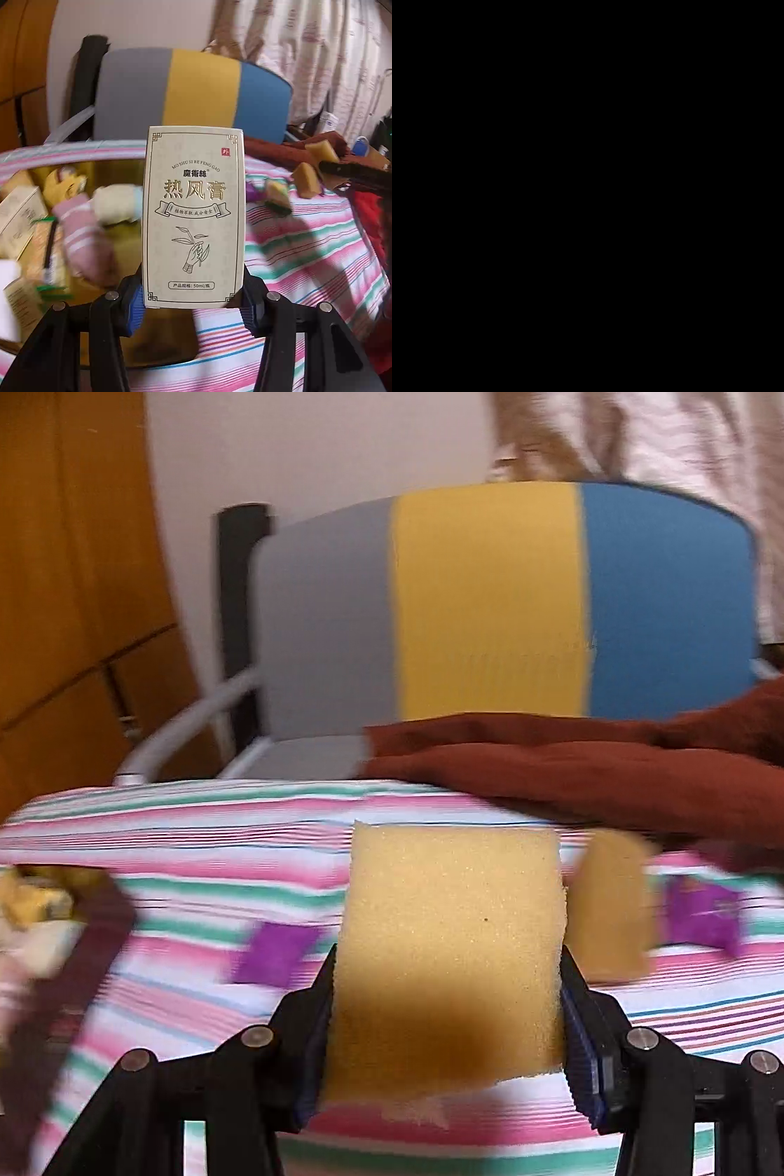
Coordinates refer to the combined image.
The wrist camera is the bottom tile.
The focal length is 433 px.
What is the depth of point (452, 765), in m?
0.38
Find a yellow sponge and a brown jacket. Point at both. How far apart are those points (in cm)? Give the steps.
Yellow sponge: pixel (450, 968), depth ≈ 9.6 cm
Brown jacket: pixel (731, 778), depth ≈ 24.3 cm
Difference across the image ≈ 20.3 cm
Depth difference = 24.3 - 9.6 = 14.7 cm
Total distance = √(difference across the image² + depth difference²) = √(20.3² + 14.7²) = 25.1 cm
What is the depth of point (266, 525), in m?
0.86
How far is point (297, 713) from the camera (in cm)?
95.6
